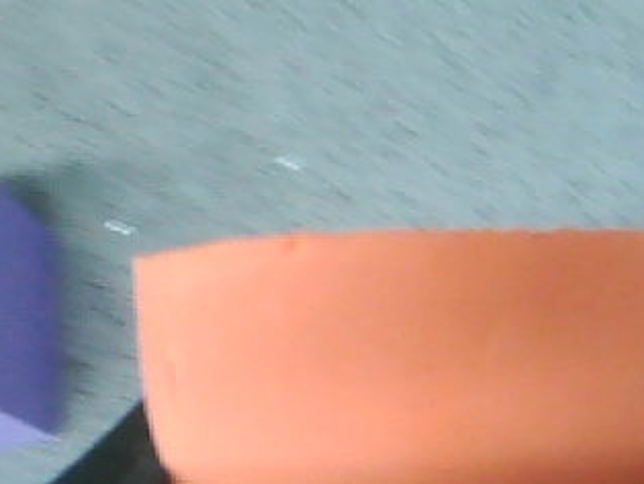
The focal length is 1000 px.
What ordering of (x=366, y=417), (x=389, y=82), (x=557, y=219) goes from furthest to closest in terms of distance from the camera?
(x=389, y=82) > (x=557, y=219) > (x=366, y=417)

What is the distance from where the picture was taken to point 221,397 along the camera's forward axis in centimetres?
9.0

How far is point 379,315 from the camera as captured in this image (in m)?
0.085

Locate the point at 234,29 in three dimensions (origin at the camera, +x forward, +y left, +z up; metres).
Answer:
(0.317, 0.027, 0.067)

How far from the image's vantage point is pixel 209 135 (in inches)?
11.94

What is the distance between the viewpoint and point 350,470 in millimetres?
86

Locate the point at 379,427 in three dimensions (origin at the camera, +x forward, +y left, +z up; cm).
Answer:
(8.5, -0.5, -1.6)

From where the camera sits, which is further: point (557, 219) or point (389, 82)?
point (389, 82)

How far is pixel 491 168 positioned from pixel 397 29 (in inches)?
2.22

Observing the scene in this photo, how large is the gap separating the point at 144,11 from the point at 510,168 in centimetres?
13.0

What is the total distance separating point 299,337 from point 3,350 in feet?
0.608

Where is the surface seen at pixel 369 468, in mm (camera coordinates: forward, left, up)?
(85, -4, -19)

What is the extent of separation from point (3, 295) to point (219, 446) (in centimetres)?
18.4

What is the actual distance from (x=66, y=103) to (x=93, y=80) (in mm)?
11

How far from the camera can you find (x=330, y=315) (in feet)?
0.281

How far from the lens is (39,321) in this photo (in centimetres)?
27.5

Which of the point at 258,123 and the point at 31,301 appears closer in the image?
the point at 31,301

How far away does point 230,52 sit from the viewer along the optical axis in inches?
12.37

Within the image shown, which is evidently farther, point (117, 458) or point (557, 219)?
point (557, 219)

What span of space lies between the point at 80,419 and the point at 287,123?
100 mm

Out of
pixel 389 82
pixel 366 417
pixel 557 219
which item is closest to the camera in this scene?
pixel 366 417

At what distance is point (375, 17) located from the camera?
0.309m

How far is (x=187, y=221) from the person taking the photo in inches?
11.52
